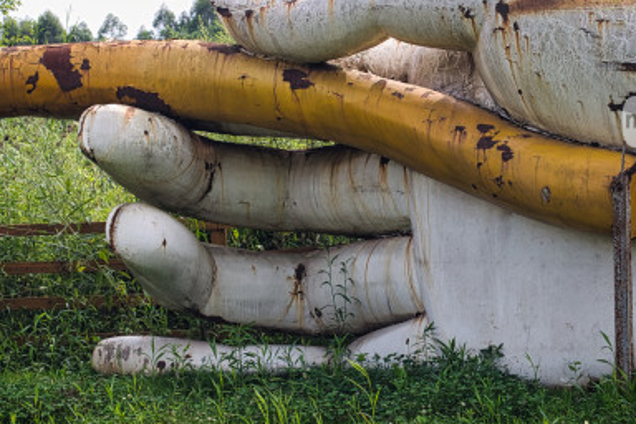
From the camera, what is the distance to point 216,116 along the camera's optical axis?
227 inches

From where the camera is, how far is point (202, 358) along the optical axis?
5893 mm

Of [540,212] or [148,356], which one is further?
[148,356]

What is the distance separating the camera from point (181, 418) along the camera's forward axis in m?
5.08

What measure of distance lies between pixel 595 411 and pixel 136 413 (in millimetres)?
2034

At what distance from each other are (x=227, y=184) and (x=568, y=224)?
1.91 m

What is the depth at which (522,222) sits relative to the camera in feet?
17.3

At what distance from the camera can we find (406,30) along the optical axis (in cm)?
530

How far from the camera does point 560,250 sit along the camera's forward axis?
17.0 ft

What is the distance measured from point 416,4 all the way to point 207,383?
85.3 inches

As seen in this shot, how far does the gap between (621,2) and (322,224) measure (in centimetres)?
209

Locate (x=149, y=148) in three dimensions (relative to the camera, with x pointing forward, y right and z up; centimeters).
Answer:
(553, -83, 32)

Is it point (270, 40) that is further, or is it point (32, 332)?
point (32, 332)

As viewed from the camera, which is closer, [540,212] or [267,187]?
[540,212]

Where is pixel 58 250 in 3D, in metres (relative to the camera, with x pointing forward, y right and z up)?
(7.35, -1.69, -0.25)

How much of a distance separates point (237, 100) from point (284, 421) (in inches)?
65.2

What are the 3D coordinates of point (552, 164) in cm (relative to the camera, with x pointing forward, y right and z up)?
(491, 103, 21)

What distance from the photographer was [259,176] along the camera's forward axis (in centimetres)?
607

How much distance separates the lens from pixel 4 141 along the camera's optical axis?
9503 millimetres

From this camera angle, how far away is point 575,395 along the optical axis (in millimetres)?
5034

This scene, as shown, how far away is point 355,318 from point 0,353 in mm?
2258
